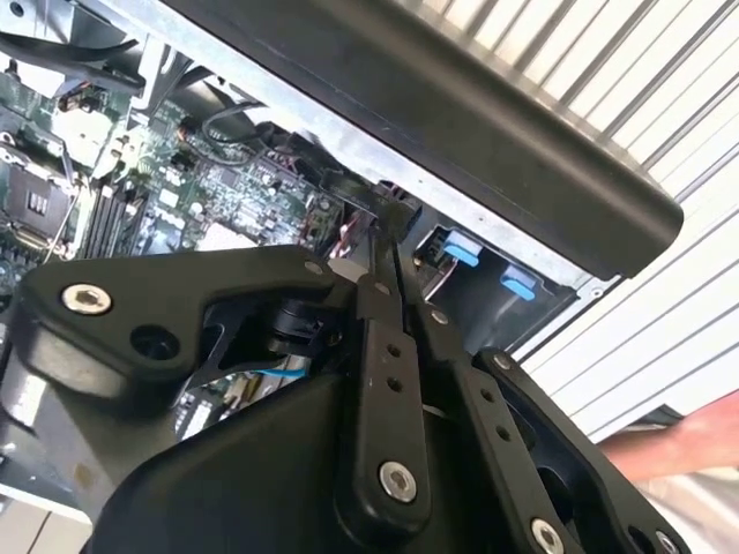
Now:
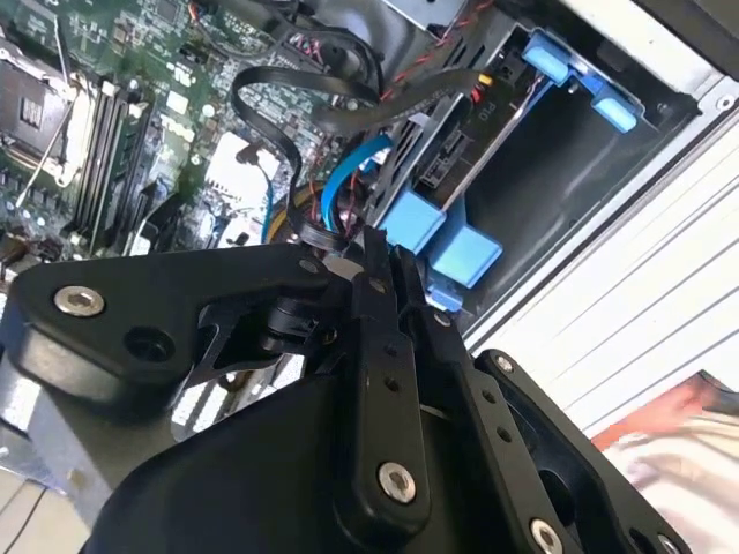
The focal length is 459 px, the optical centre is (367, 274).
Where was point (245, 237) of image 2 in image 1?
hidden
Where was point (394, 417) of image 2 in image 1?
on the gripper
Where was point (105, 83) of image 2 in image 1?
[104, 187]
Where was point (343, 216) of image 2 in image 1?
hidden
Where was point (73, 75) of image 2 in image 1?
[75, 175]
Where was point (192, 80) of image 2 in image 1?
[181, 180]
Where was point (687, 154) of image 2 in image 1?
[573, 321]
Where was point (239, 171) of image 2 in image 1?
hidden
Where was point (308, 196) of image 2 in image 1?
hidden
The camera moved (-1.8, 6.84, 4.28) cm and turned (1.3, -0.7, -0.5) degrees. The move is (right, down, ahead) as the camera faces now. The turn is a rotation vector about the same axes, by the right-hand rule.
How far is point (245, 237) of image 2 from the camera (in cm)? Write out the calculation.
In image 1: hidden, so can't triangulate
Depth ≈ 37.6 cm
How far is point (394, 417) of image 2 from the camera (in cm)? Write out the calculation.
In image 1: it moves with the camera, so can't triangulate
Depth ≈ 7.7 cm
